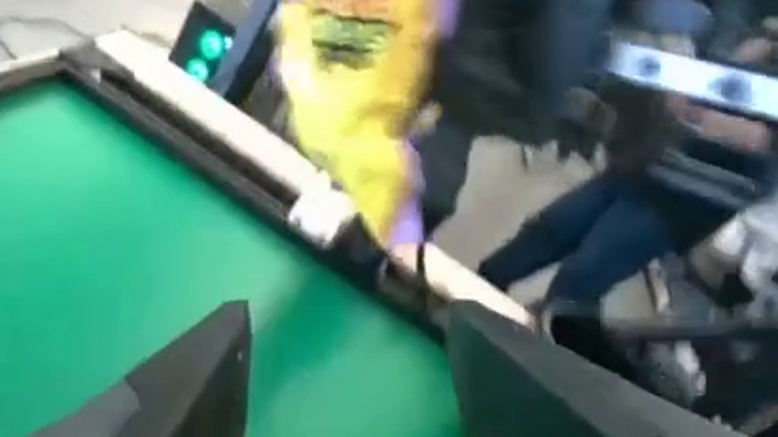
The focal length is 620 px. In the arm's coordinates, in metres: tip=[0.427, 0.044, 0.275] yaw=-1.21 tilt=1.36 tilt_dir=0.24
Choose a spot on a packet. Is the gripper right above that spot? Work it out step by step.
Packet: pixel (354, 50)
Spot straight below the gripper: below the picture
Gap right in the picture: about -0.010 m
Gap up in the picture: about 0.070 m
Picture right, in the arm's axes = (cos(yaw), sin(yaw)) = (cos(-1.21), sin(-1.21)) = (0.353, -0.936)
Picture up, in the arm's axes = (-sin(yaw), cos(yaw)) = (0.936, 0.353)
Move = gap right * picture right + gap up * picture up = -0.010 * (0.353, -0.936) + 0.070 * (0.936, 0.353) = (0.062, 0.034) m
Goal = tip + move = (0.427, 0.044) + (0.062, 0.034) = (0.489, 0.078) m
Distance to move = sqrt(0.062^2 + 0.034^2) = 0.071 m
Lined up (within 0.02 m)? 0.071 >= 0.02, so no
